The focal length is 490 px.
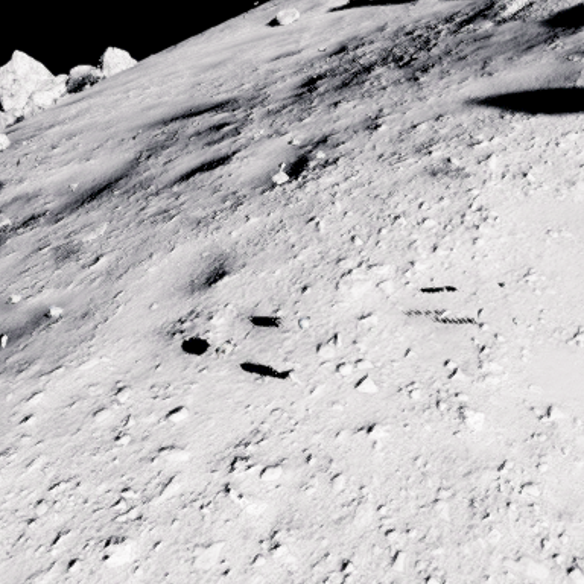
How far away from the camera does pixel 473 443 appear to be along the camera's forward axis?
1545 millimetres

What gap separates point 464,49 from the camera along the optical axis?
5456mm

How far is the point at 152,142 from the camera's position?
566 centimetres

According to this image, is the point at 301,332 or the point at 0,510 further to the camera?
the point at 301,332

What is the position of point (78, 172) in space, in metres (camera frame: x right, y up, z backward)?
(-2.12, 1.16, -5.45)

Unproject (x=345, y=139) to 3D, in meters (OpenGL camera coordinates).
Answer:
(0.46, 1.19, -4.06)

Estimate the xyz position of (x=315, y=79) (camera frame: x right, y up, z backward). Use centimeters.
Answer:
(33, 247, -618)

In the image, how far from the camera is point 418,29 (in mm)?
6817

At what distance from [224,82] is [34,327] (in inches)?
207

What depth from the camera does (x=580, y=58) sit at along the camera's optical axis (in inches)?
163

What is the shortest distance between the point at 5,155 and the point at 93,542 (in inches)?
235

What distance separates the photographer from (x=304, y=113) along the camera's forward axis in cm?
511

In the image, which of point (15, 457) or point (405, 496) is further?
point (15, 457)

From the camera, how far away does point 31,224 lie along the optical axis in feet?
15.5

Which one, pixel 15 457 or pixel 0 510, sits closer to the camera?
pixel 0 510

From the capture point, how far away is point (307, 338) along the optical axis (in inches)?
85.4

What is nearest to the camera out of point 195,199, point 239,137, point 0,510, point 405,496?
point 405,496

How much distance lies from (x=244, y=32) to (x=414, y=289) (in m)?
10.5

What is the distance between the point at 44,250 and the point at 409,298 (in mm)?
2980

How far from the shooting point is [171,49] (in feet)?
38.7

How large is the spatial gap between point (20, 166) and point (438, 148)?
472cm

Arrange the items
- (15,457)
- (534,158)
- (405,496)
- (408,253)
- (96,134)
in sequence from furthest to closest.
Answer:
(96,134) > (534,158) > (408,253) > (15,457) > (405,496)

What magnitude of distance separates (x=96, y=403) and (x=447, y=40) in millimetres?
5785
